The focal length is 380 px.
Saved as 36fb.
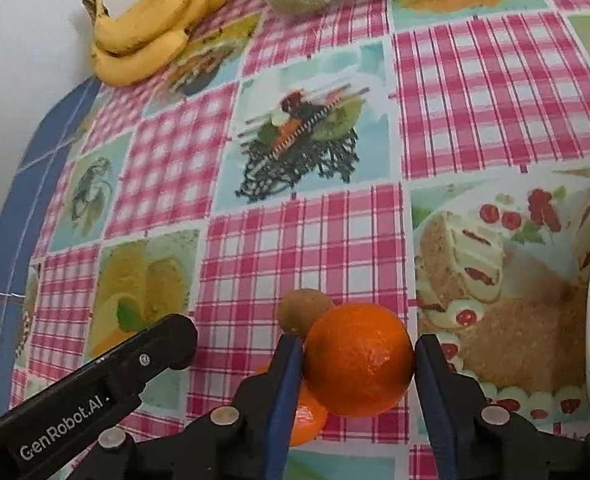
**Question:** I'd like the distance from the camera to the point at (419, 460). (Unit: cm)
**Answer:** 12.9

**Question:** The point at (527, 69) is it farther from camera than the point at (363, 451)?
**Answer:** yep

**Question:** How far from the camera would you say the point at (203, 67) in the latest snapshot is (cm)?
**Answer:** 32.9

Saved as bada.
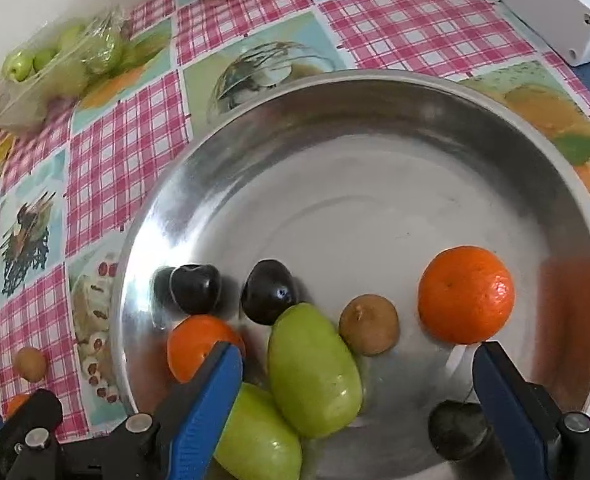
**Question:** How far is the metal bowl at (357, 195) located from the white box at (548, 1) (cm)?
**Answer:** 19.5

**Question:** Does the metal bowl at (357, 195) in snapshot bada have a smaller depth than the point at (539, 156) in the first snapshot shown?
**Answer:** nope

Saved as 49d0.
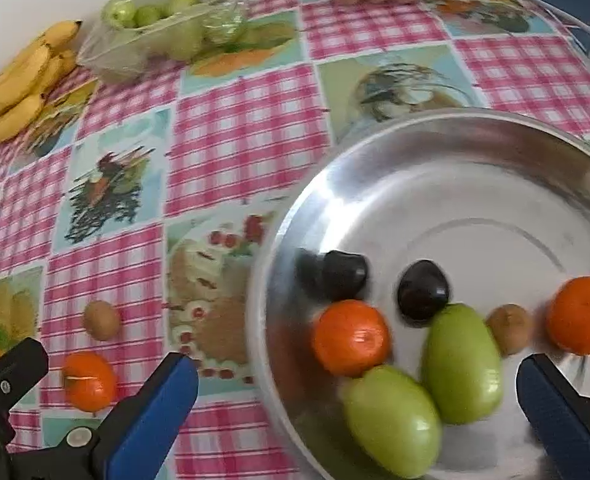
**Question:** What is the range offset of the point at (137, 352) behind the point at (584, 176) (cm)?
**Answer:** 4.2

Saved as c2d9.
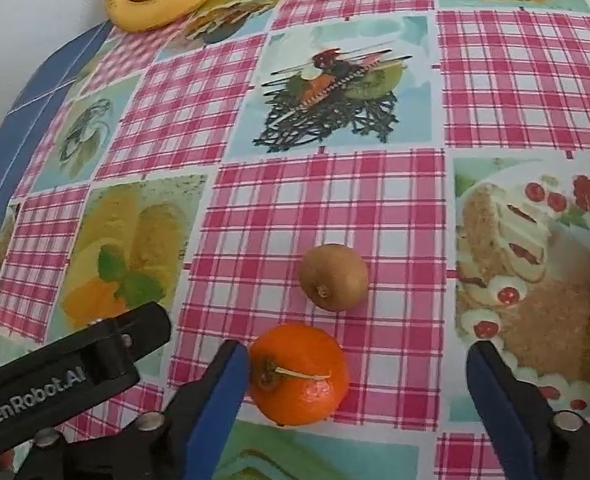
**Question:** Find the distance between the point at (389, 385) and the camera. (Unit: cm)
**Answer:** 13.1

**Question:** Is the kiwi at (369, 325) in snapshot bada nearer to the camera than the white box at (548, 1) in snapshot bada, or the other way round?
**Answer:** kiwi

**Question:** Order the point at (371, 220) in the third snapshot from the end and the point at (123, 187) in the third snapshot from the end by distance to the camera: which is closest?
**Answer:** point at (371, 220) in the third snapshot from the end

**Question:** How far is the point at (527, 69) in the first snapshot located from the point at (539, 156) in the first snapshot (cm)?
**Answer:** 6.5

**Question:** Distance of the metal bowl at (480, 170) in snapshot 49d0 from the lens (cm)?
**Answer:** 21.0

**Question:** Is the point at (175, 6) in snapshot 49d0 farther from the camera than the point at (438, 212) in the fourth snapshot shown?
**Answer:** yep

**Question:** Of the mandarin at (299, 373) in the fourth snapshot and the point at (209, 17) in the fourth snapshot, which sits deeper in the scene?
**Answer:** point at (209, 17) in the fourth snapshot

